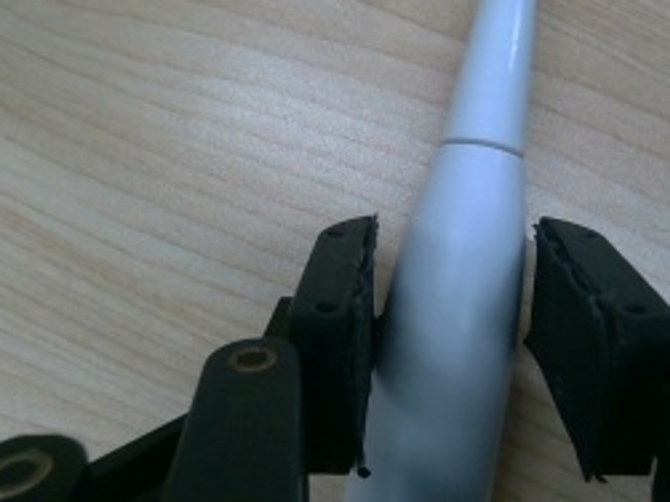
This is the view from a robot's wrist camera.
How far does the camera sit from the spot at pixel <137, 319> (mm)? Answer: Approximately 124 millimetres.
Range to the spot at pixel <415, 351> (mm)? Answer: Approximately 87 millimetres.
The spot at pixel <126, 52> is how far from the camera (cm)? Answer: The depth is 12.8 centimetres.
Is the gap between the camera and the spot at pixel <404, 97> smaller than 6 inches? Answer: yes
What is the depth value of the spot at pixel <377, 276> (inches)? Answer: 4.4 inches or so.
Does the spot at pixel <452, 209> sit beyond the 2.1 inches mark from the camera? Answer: yes
